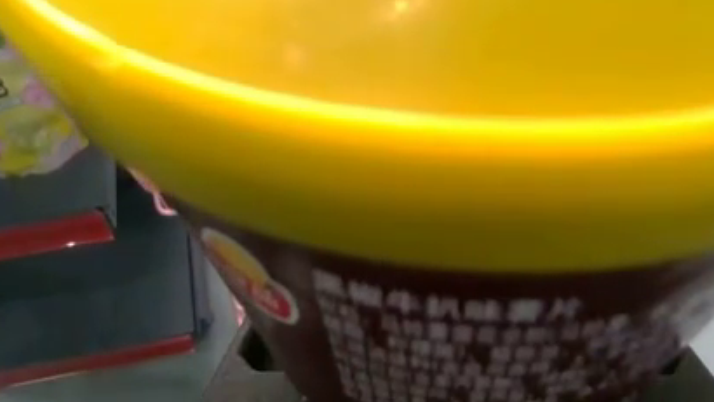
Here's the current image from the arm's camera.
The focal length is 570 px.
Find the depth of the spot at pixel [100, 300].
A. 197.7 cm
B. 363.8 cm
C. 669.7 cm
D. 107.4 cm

D. 107.4 cm

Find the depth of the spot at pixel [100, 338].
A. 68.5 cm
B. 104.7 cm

B. 104.7 cm

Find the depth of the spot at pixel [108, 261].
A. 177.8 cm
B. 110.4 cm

B. 110.4 cm

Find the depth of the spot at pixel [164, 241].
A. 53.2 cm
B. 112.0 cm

B. 112.0 cm

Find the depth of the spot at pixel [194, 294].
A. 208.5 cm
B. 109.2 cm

B. 109.2 cm

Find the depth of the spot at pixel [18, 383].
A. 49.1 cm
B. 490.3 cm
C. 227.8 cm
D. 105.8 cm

D. 105.8 cm

